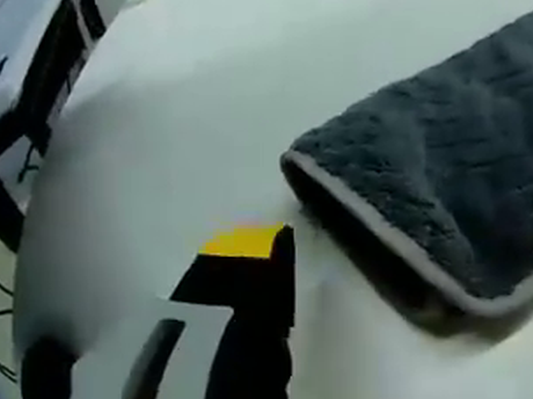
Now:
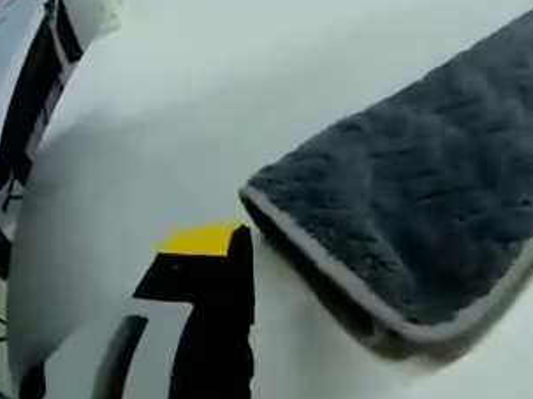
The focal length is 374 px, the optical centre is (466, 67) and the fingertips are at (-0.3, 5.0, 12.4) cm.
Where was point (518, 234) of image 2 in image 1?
out of view
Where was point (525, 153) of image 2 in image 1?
out of view
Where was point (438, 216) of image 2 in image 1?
[493, 184]
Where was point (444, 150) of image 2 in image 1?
[495, 118]
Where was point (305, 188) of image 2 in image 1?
[357, 152]
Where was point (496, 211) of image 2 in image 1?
out of view
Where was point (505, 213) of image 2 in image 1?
out of view
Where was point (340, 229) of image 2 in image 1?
[397, 193]
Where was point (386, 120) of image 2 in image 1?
[434, 87]
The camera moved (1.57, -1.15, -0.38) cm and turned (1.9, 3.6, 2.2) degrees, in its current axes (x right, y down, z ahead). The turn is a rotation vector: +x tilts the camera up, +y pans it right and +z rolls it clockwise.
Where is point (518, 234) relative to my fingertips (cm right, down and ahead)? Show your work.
Same point in image 1: out of view, so can't triangulate
Estimated depth ~ 13.8 cm
Right of the camera ~ 2.0 cm
Down from the camera ~ 6.7 cm
Offset = (right, down, depth) - fingertips = (2.0, 6.7, 13.8) - (-0.3, 5.0, 12.4) = (2.3, 1.7, 1.4) cm
Between the fingers? maybe
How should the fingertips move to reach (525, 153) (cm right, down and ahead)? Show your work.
Same point in image 1: out of view, so can't triangulate
Estimated depth ~ 17.4 cm
Right of the camera = (x - centre x) * depth / focal length = (525 - 466) * 17.4 / 374 = 2.7 cm
Down from the camera = (y - centre y) * depth / focal length = (153 - 67) * 17.4 / 374 = 4.0 cm
Offset = (right, down, depth) - fingertips = (2.7, 4.0, 17.4) - (-0.3, 5.0, 12.4) = (3.0, -1.0, 5.0) cm
Between the fingers? no
